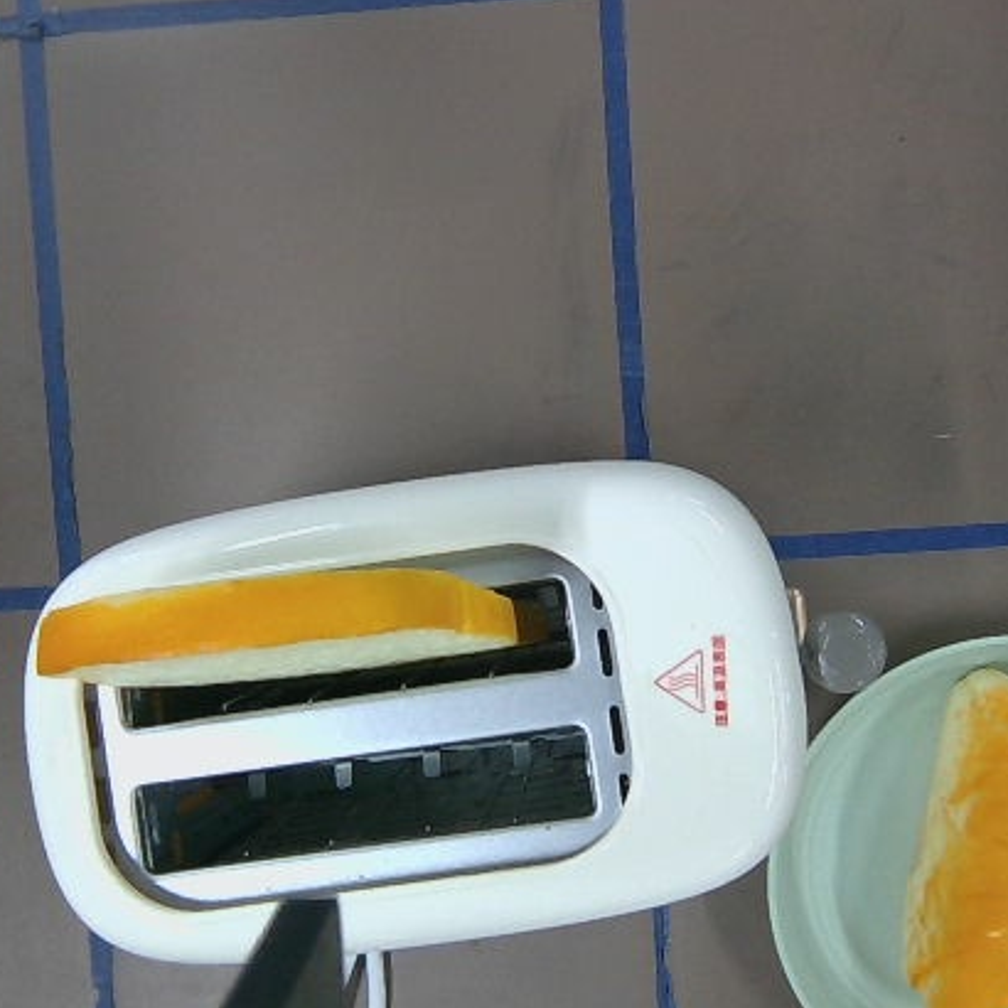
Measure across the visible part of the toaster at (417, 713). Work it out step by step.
Physical span ≈ 21.8 cm
Edge pixels: (31, 767), (798, 660)
Span in pixels = sqrt((798 - 31)^2 + (767 - 660)^2) = 774 px
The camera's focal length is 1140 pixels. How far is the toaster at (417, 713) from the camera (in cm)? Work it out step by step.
Distance from the camera = focal length * physical span / span in pixels = 1140 * 21.8 / 774 = 32.1 cm
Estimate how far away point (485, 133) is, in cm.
47.4
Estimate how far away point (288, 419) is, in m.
0.48
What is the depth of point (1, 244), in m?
0.48
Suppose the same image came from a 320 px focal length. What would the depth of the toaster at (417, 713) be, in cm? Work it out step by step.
Distance from the camera = focal length * physical span / span in pixels = 320 * 21.8 / 774 = 9.0 cm
